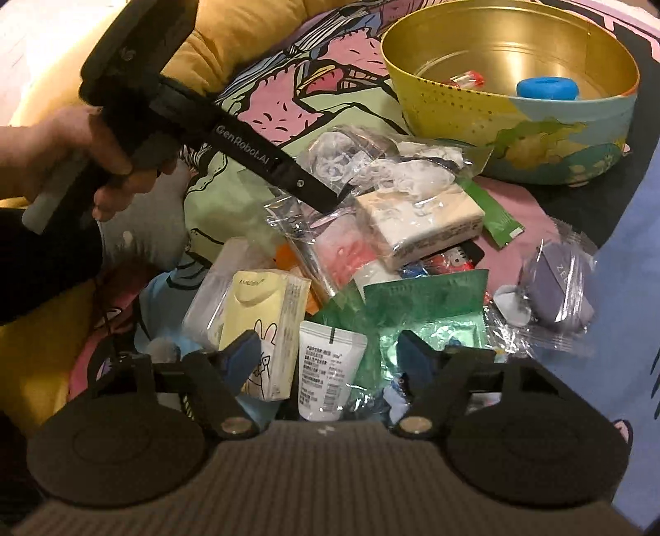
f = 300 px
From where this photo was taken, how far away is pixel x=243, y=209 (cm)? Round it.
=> 31
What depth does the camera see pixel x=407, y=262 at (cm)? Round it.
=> 19
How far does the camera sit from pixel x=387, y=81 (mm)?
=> 331
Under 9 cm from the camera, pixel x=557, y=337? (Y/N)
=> N
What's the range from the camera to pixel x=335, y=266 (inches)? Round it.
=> 8
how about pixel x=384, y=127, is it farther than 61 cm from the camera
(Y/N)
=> N
